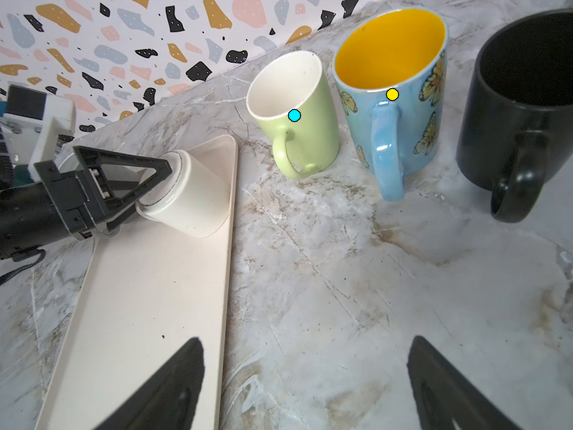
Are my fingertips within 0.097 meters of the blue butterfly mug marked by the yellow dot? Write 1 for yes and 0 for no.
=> 0
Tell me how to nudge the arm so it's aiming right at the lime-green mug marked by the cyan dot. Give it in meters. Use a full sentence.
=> The planar move that aligns the end effector with the lime-green mug marked by the cyan dot is 0.013 meters to the left and 0.062 meters up.
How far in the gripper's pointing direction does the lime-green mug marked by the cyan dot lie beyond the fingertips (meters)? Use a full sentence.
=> Counting only the direction the gripper points, the lime-green mug marked by the cyan dot is ahead of the jaw tips by 0.167 meters.
